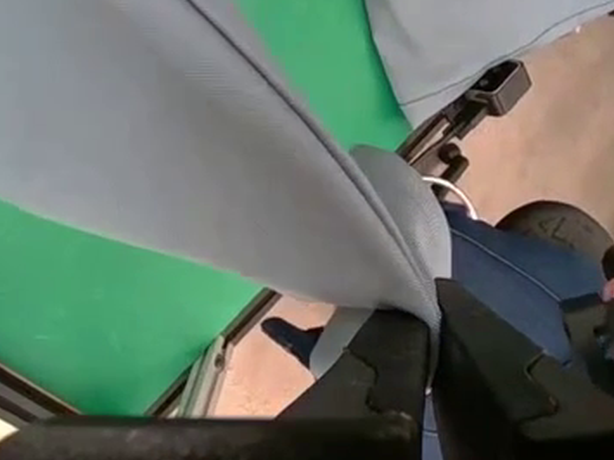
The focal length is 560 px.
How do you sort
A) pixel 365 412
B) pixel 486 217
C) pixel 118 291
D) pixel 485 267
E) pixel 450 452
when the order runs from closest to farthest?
pixel 365 412
pixel 450 452
pixel 118 291
pixel 485 267
pixel 486 217

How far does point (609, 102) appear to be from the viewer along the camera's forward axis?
1.809 m

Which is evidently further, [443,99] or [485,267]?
[485,267]

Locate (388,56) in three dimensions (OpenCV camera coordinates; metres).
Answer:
(0.067, -0.142, 0.448)

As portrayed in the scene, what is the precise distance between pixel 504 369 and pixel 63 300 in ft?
1.268

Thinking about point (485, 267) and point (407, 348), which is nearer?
point (407, 348)

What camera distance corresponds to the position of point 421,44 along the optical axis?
44.1 centimetres

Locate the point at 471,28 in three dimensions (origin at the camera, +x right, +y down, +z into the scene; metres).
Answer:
(0.138, -0.169, 0.451)

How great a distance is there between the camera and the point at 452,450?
0.080 m

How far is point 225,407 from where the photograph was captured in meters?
0.487

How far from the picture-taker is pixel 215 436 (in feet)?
0.118

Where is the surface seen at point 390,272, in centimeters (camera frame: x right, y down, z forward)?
(1.4, 0.7, 9.3)

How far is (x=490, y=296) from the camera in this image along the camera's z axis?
2.672ft

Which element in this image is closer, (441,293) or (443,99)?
(441,293)

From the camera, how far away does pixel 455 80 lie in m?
0.456

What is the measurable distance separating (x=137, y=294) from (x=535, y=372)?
1.280 ft

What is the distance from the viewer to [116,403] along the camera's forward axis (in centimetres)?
44.1

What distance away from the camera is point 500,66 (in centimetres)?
47.1

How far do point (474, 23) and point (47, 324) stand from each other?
0.399m

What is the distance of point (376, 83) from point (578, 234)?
65.2 centimetres

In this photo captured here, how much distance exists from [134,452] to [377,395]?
0.103 ft

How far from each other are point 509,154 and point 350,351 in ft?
5.676

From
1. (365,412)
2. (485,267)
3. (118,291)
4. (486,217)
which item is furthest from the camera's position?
(486,217)
